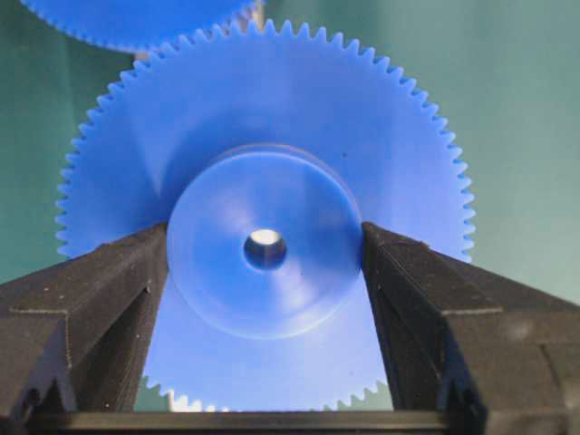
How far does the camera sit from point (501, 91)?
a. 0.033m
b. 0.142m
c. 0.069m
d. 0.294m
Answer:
d
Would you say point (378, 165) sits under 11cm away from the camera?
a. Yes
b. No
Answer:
b
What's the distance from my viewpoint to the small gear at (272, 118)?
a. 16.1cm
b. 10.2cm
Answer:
a
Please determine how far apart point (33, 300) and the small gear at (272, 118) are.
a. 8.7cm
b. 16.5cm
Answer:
a
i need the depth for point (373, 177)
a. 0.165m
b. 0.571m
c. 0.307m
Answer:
a
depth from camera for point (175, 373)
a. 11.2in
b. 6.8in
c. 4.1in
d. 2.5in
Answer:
b
